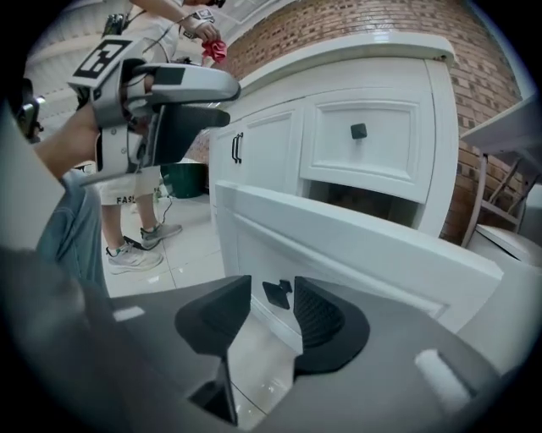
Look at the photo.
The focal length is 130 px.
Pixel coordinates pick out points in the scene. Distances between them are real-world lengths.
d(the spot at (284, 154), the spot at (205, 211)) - 1089 mm
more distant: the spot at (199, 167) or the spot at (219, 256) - The spot at (199, 167)
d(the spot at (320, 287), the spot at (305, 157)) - 301 mm
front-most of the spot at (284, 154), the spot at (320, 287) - The spot at (320, 287)
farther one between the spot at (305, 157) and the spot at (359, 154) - The spot at (305, 157)
